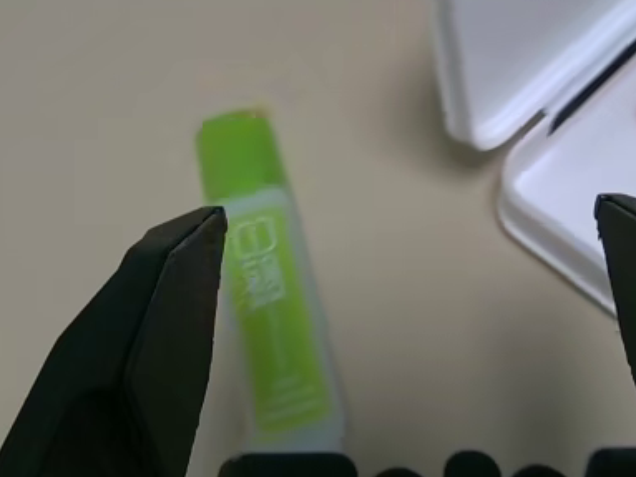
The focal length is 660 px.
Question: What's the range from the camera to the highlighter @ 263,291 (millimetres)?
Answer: 178 mm

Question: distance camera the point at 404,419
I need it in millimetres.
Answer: 166 mm

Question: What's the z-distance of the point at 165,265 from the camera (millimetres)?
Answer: 99 mm

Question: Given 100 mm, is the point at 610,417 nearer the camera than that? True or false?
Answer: false

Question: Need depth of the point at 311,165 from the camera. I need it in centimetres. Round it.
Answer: 21 cm

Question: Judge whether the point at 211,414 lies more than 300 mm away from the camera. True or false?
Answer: false

